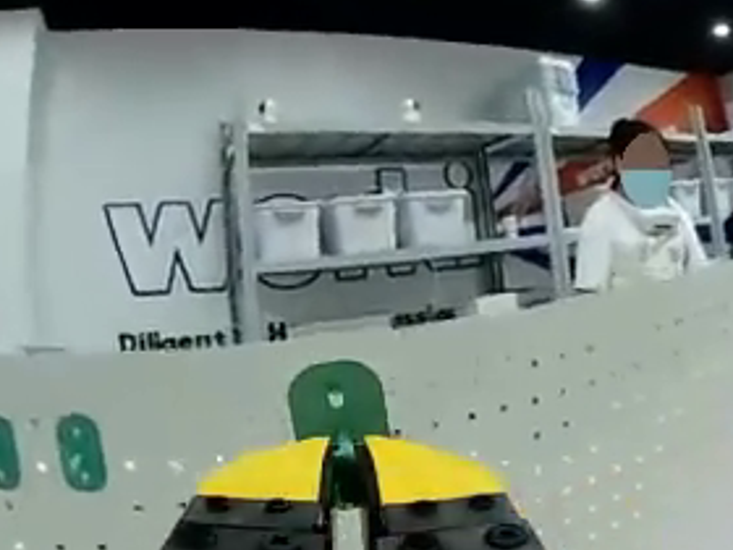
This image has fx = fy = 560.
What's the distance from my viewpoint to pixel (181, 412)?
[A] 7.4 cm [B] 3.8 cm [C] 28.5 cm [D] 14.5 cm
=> C
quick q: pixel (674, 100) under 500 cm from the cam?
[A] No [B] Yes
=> B
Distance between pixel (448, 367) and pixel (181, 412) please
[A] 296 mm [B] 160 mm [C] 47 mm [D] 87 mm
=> B
